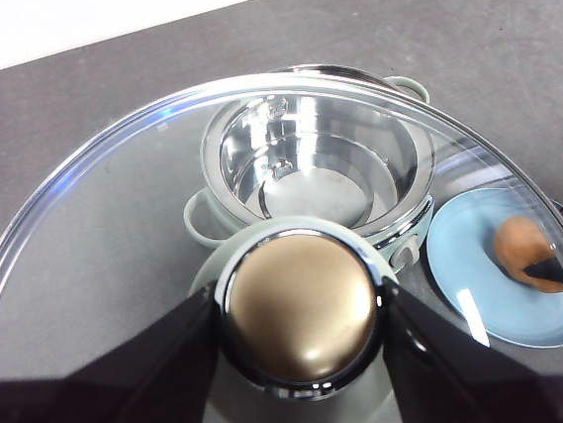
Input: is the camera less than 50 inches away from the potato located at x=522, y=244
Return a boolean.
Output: true
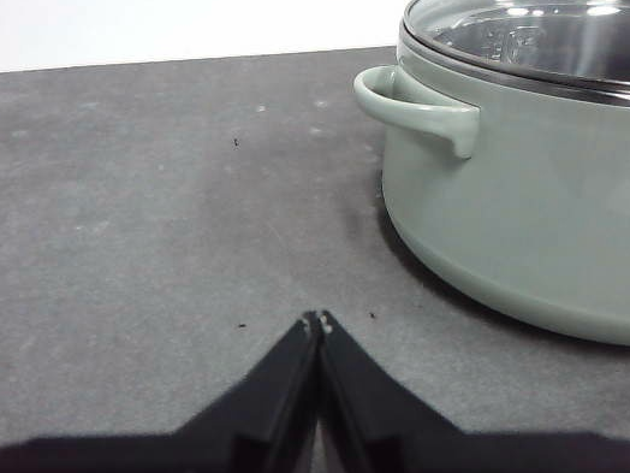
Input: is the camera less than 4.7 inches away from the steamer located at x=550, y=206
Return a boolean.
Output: false
